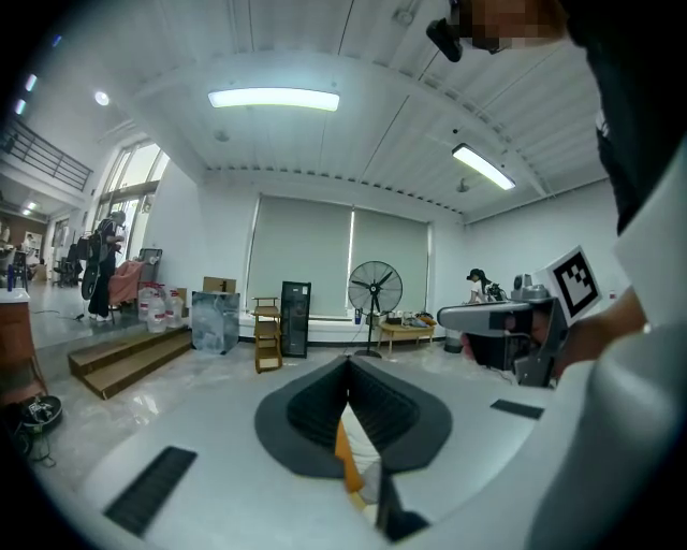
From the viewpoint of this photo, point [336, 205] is 2.97 metres away.
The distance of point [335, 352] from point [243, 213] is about 2.81 metres.
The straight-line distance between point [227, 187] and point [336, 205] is 2.10 metres.
